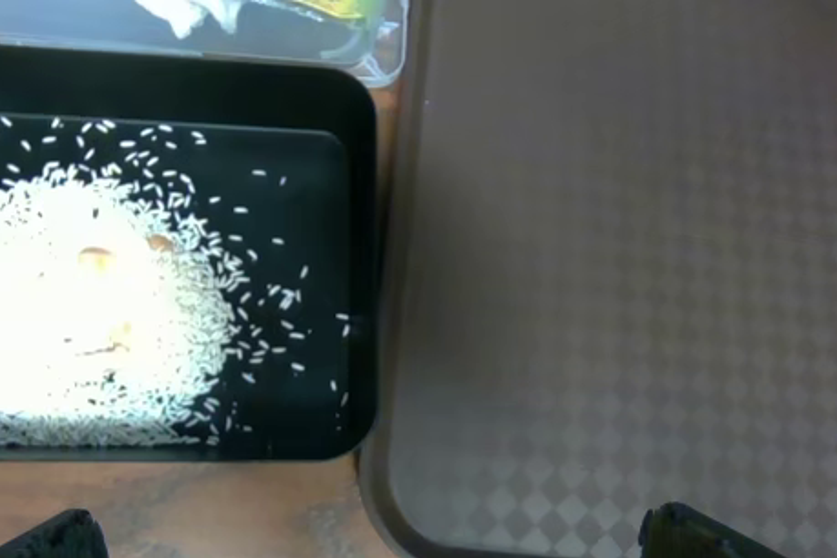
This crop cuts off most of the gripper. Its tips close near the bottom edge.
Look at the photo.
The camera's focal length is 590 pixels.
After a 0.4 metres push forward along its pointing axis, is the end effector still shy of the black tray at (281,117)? No
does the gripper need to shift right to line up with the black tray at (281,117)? No
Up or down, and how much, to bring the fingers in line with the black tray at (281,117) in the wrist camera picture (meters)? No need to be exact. Up 0.04 metres
